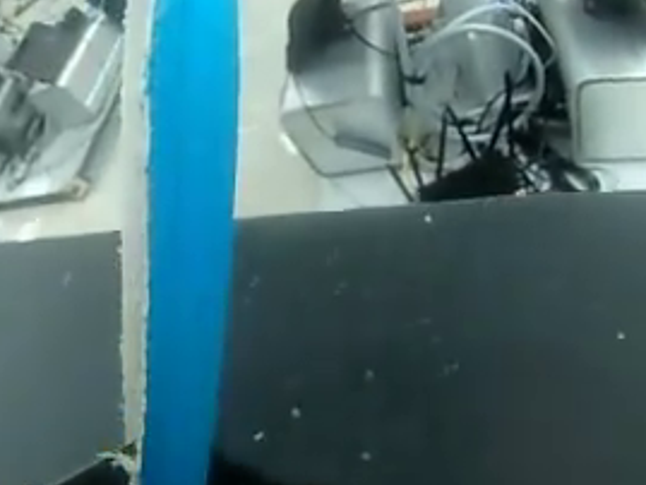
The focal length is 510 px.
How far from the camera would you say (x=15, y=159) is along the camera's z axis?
74.07 inches

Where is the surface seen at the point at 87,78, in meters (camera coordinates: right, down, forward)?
(-0.836, -0.627, 1.666)

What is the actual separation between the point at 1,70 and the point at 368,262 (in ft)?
7.454

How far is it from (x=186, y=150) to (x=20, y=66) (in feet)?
6.096

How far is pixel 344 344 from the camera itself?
0.210 m

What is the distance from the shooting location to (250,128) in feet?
4.750

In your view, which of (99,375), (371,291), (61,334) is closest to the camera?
(371,291)

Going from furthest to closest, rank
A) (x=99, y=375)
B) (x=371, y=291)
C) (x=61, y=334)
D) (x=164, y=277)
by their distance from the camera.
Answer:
1. (x=61, y=334)
2. (x=99, y=375)
3. (x=371, y=291)
4. (x=164, y=277)

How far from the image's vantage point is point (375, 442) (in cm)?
18.3

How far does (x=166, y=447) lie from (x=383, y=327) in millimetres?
142

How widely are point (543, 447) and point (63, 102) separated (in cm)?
187.8

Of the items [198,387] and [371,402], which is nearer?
[198,387]

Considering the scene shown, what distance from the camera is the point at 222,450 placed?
20.3 cm

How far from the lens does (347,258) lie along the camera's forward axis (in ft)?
0.756

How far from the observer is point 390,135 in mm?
964

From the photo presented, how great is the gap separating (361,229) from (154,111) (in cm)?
17.7

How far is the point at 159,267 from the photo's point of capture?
0.068m

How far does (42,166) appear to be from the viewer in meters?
1.739

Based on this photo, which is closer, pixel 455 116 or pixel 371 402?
pixel 371 402

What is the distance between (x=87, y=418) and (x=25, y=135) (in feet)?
6.789

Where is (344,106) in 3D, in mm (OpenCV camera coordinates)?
(48, -245, 915)

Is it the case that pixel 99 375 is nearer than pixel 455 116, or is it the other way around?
pixel 99 375

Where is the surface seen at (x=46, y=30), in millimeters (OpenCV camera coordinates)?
(-982, -831, 1591)
